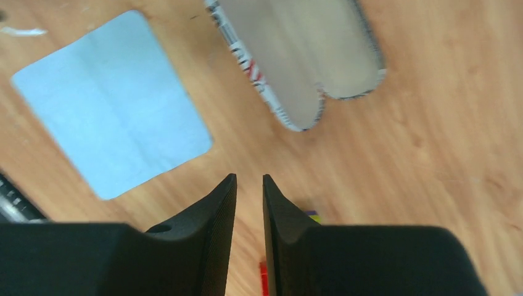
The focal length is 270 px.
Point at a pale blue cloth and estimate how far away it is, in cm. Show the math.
Position in the image: (102, 90)
Edge pixels: (74, 43), (150, 178)
Apparent span = sqrt((150 - 74)^2 + (178 - 43)^2) = 155 px
Real span: about 14.1 cm
Distance = focal length * real span / apparent span = 270 * 14.1 / 155 = 24.6 cm
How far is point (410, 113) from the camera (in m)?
0.27
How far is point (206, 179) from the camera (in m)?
0.28
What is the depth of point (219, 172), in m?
0.27
